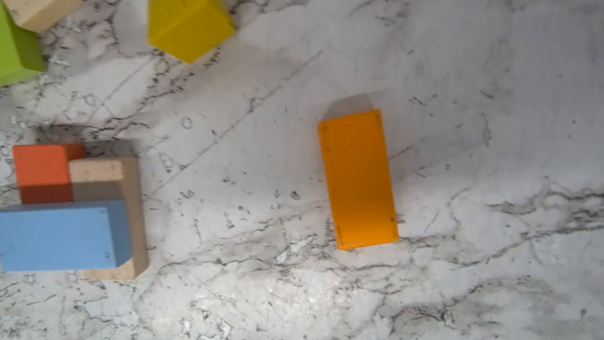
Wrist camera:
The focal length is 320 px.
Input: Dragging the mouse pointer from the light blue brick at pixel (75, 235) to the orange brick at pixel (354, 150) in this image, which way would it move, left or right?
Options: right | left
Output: right
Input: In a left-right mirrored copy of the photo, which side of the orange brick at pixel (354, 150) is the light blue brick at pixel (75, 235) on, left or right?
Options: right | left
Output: right
